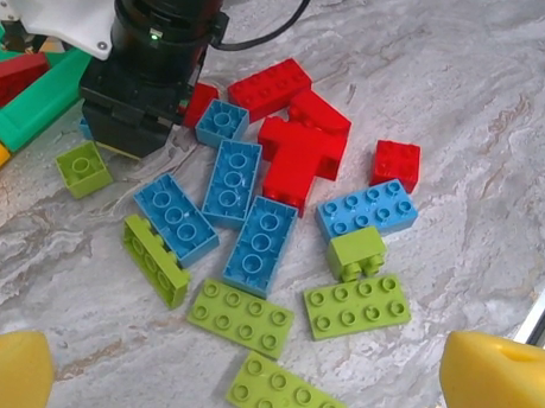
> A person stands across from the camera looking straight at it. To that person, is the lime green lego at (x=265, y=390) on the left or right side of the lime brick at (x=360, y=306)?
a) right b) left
a
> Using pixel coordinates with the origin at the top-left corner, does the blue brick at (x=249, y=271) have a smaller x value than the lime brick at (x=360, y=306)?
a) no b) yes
b
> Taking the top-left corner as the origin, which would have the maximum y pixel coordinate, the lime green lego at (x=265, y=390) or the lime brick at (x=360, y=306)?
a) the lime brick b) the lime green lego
b
